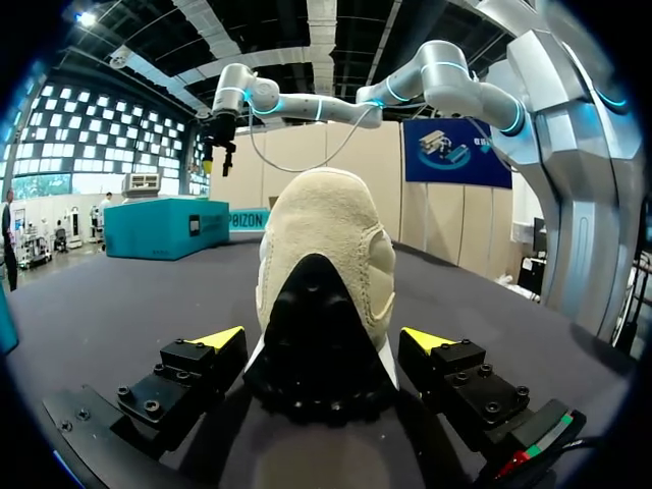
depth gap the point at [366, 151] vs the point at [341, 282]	1.997m.
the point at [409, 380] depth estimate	0.115m.
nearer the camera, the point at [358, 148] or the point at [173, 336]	The point at [173, 336].
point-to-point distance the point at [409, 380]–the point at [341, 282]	0.096m.
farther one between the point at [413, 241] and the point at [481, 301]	The point at [413, 241].
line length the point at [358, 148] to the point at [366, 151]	0.092m.
